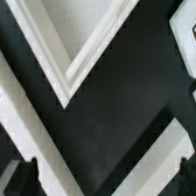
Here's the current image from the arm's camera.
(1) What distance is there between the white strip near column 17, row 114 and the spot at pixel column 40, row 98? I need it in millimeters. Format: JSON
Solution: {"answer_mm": 32}
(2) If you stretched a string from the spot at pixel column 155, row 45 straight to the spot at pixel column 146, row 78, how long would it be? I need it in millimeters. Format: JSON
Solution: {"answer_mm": 27}
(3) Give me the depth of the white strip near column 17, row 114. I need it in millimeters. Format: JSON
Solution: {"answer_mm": 167}
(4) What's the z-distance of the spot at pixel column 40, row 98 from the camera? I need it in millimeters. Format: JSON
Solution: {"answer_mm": 192}
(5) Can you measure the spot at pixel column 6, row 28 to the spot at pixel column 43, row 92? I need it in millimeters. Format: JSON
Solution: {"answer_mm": 63}
